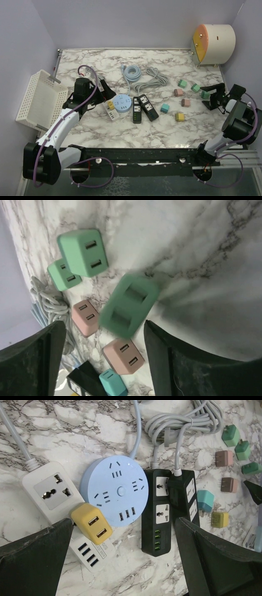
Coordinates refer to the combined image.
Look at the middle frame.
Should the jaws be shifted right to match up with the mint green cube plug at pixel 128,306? Yes.
